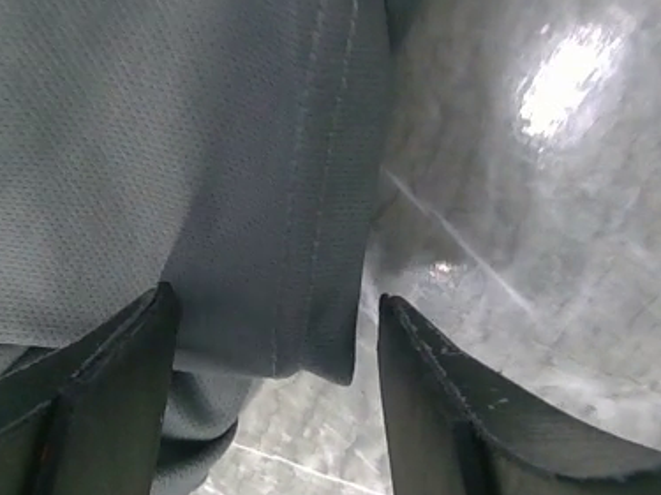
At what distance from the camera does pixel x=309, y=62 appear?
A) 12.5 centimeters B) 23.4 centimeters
A) 12.5 centimeters
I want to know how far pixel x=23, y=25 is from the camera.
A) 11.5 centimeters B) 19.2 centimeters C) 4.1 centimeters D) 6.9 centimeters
A) 11.5 centimeters
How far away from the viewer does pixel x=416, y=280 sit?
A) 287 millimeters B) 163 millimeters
B) 163 millimeters
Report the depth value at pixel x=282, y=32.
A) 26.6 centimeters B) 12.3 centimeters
B) 12.3 centimeters
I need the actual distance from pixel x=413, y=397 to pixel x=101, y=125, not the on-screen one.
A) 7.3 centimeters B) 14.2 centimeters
A) 7.3 centimeters
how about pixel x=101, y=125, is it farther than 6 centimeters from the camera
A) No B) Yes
B) Yes
